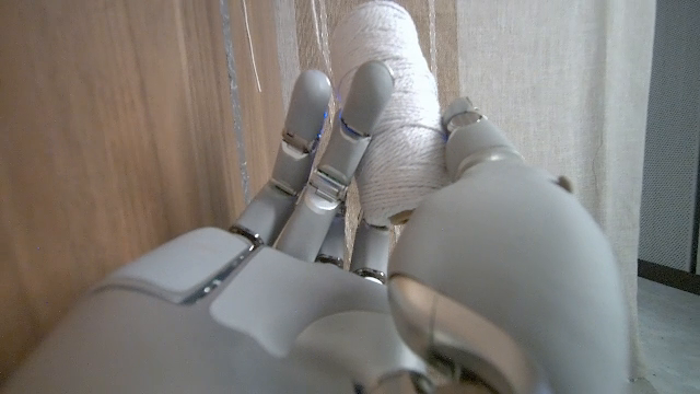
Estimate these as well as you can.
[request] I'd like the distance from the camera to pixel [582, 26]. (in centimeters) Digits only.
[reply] 49.3
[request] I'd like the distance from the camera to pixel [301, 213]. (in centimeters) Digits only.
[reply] 10.0
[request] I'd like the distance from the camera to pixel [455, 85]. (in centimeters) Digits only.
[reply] 48.4
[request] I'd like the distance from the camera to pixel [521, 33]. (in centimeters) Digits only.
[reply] 48.5
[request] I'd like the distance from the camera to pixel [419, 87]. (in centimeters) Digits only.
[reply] 11.3
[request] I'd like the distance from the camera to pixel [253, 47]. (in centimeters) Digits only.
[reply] 29.4
